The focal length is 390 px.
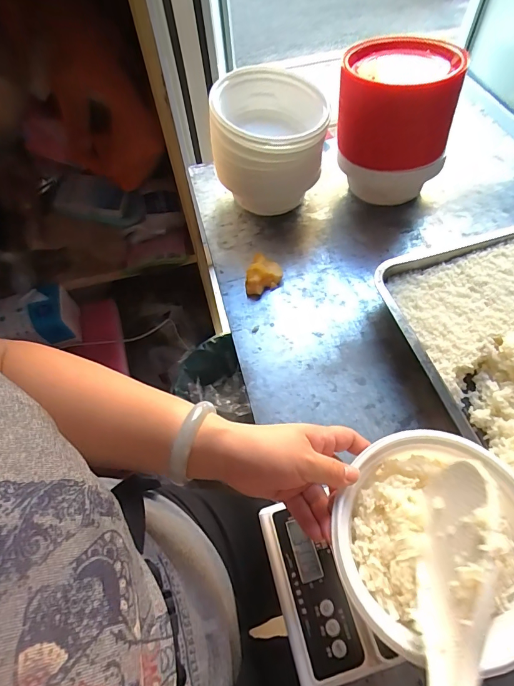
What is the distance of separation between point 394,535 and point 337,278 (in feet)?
1.155

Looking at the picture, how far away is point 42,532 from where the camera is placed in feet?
0.599

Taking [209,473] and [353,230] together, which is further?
[353,230]

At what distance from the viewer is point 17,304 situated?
58.6 cm

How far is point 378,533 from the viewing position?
1.043 feet

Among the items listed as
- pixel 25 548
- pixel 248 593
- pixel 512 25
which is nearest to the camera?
pixel 25 548

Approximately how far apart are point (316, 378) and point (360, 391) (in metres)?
0.056

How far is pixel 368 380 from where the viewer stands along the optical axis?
48.0 centimetres

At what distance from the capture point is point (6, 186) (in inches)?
24.48

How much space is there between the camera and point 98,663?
0.175 metres

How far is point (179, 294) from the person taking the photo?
0.937m

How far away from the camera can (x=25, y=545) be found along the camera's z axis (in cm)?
17.5

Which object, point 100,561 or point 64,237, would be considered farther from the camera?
point 64,237

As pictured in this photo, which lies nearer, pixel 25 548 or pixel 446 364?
pixel 25 548

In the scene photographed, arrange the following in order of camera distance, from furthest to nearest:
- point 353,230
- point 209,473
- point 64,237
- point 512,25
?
point 512,25 → point 64,237 → point 353,230 → point 209,473

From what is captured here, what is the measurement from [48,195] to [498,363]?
0.716 metres

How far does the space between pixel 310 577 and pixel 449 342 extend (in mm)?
298

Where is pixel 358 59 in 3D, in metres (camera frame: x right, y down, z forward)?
(0.141, -0.392, 0.527)

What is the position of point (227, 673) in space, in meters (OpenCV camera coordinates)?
(-0.023, 0.259, 0.302)

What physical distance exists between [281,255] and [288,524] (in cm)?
38.2

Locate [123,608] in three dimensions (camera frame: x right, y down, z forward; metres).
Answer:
(-0.068, 0.135, 0.199)

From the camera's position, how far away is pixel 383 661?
1.024 ft

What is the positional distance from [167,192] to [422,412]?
53.0cm
